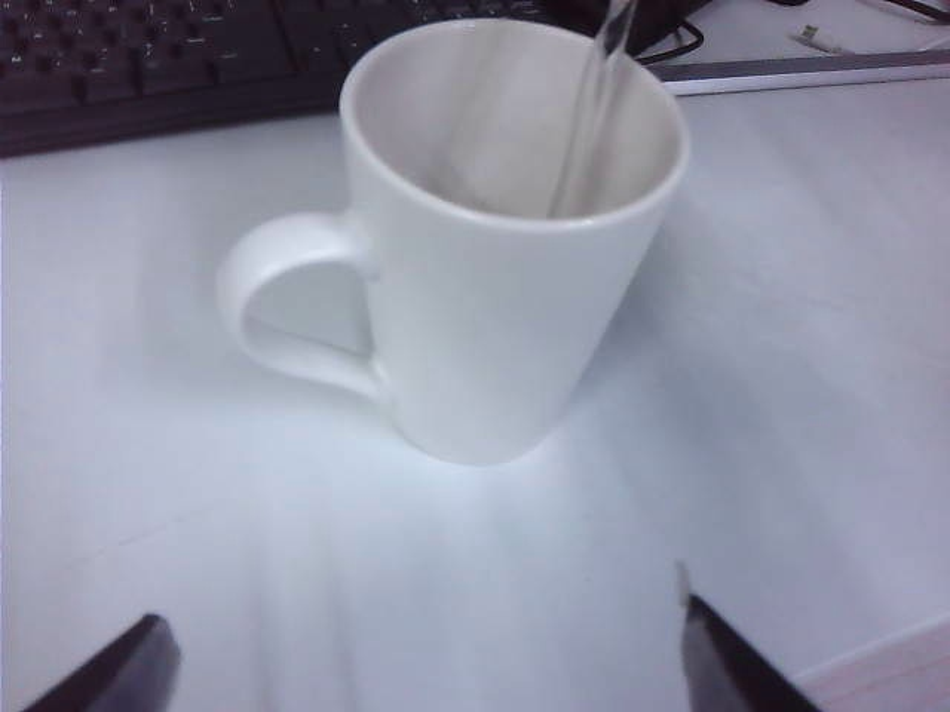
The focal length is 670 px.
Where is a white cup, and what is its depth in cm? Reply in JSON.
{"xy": [493, 303], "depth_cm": 16.2}
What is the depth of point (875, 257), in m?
0.332
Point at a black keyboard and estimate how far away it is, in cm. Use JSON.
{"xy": [94, 70], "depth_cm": 31.6}
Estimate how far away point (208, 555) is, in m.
0.213
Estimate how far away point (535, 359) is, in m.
0.187
